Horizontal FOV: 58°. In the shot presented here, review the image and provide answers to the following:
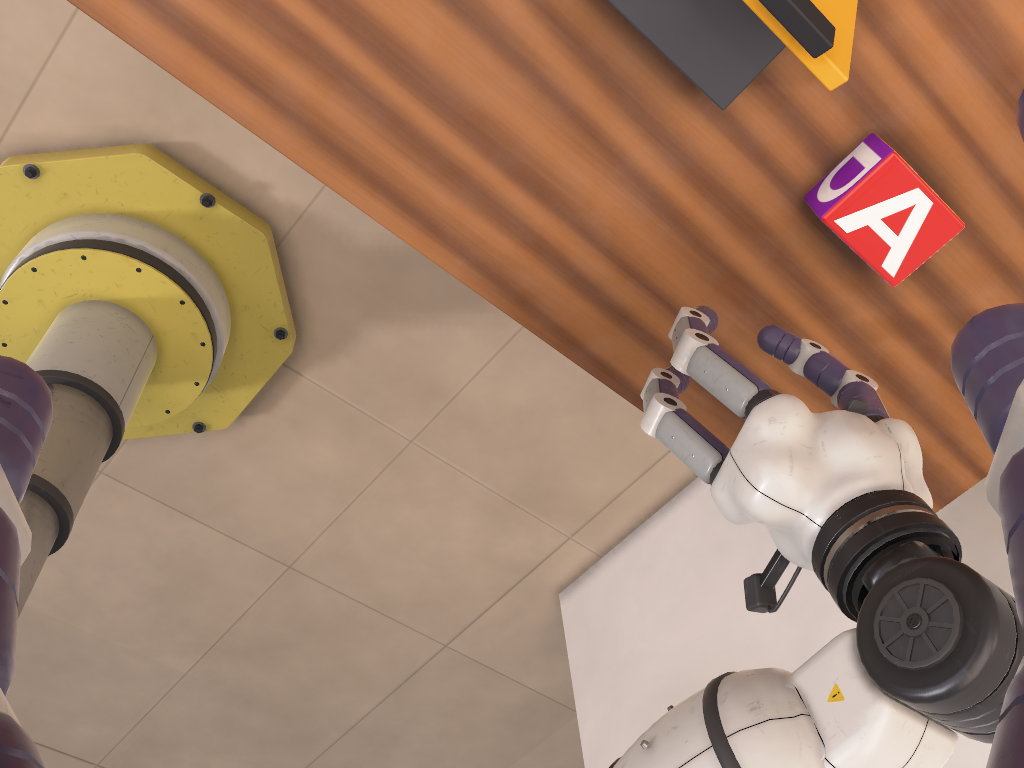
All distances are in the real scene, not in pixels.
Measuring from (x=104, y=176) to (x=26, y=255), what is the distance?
178 mm

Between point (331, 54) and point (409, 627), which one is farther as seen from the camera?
point (409, 627)

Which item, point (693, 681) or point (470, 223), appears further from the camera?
point (693, 681)

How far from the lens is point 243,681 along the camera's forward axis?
90.52 inches

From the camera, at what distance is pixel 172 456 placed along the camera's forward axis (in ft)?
6.229

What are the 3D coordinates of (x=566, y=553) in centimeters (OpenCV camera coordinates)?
(12.5, 38.8, 213.1)

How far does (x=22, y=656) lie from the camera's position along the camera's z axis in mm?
2195

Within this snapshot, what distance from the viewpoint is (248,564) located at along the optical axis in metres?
2.081

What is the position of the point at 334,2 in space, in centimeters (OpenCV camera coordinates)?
(-13.8, -29.6, 72.4)

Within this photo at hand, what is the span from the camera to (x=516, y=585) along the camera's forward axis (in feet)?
7.146

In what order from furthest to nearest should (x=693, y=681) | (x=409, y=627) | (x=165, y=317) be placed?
1. (x=409, y=627)
2. (x=693, y=681)
3. (x=165, y=317)

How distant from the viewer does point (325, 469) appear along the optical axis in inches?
76.59

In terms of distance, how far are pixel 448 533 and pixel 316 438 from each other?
14.98 inches

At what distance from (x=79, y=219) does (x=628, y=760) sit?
4.357 feet

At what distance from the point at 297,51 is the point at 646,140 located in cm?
29.8

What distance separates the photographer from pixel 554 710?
2.450 meters

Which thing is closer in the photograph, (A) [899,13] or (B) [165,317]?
(A) [899,13]

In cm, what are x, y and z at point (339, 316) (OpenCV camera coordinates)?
(-32.3, -12.6, 174.4)

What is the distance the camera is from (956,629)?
48.6cm

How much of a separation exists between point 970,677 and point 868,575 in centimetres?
8.9

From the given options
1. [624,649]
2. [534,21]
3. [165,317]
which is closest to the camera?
[534,21]

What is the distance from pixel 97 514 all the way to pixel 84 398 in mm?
729

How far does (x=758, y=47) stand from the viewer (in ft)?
2.318
